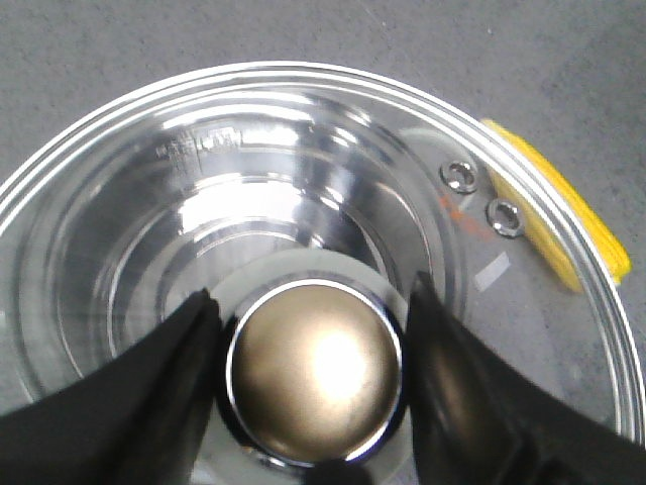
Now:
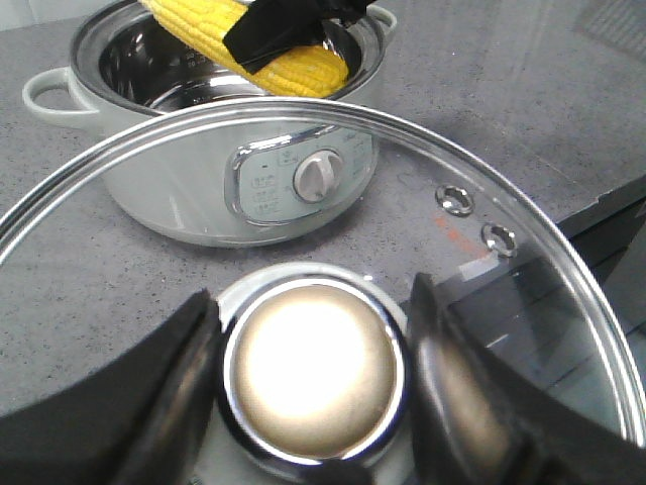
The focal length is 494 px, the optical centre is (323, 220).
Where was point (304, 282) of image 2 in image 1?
moved
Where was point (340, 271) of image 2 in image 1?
moved
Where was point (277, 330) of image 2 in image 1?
moved
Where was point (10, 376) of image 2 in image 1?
out of view
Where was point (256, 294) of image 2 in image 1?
moved
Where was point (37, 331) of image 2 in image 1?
out of view
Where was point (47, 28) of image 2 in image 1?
out of view
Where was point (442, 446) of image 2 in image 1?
on the gripper
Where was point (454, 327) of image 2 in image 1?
on the gripper
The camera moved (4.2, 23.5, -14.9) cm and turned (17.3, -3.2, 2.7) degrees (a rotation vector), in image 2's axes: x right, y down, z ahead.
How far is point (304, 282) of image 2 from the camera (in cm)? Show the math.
Match in image 1: it moved, so can't triangulate
Depth ≈ 11.7 cm
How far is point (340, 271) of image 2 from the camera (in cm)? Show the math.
Match in image 1: it moved, so can't triangulate
Depth ≈ 12.2 cm
